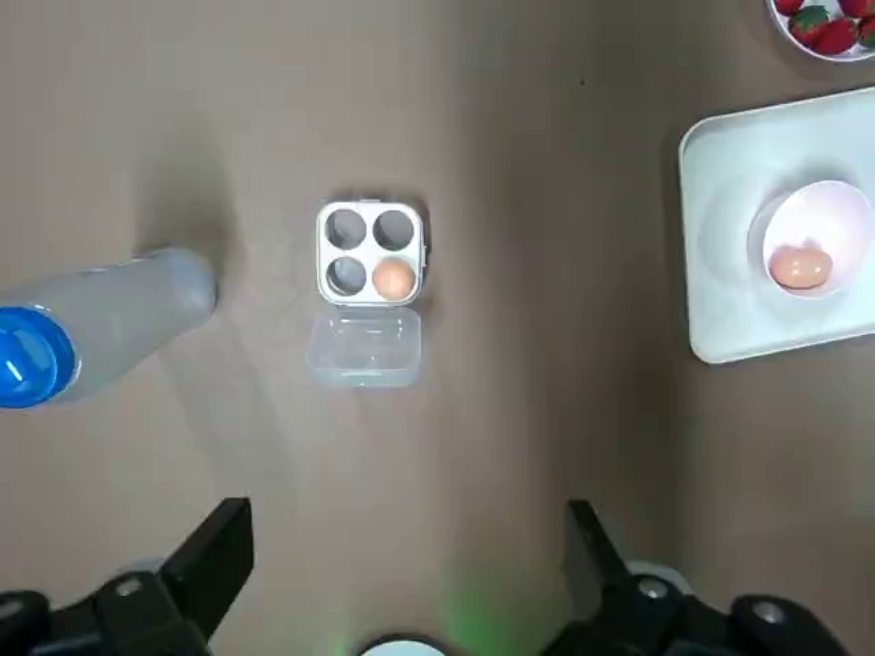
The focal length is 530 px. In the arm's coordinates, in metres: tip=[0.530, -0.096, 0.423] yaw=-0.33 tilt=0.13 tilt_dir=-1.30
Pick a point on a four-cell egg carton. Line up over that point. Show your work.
Four-cell egg carton: pixel (365, 345)
Spot straight below the gripper: (408, 296)
Error right in the image ≈ -0.042 m
Error up in the image ≈ -0.041 m
Image right, in the arm's axes = (cos(yaw), sin(yaw)) = (cos(-0.33), sin(-0.33)) = (0.946, -0.324)
Image up, in the arm's axes = (-sin(yaw), cos(yaw)) = (0.324, 0.946)
Move = error right × image right + error up × image up = -0.042 × (0.946, -0.324) + (-0.041) × (0.324, 0.946) = (-0.053, -0.025) m
Goal = tip + move = (0.530, -0.096) + (-0.053, -0.025) = (0.477, -0.121) m
Length of the move = √((-0.053)² + (-0.025)²) = 0.059 m
Lined up already (within 0.02 m)? 0.059 ≥ 0.02, so no
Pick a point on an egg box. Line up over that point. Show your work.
Egg box: pixel (362, 235)
Spot straight below the gripper: (408, 296)
Error right in the image ≈ -0.045 m
Error up in the image ≈ 0.060 m
Image right, in the arm's axes = (cos(yaw), sin(yaw)) = (cos(-0.33), sin(-0.33)) = (0.946, -0.324)
Image up, in the arm's axes = (-sin(yaw), cos(yaw)) = (0.324, 0.946)
Move = error right × image right + error up × image up = -0.045 × (0.946, -0.324) + 0.060 × (0.324, 0.946) = (-0.023, 0.071) m
Goal = tip + move = (0.530, -0.096) + (-0.023, 0.071) = (0.507, -0.025) m
Length of the move = √((-0.023)² + 0.071²) = 0.075 m
Lined up already (within 0.02 m)? 0.075 ≥ 0.02, so no
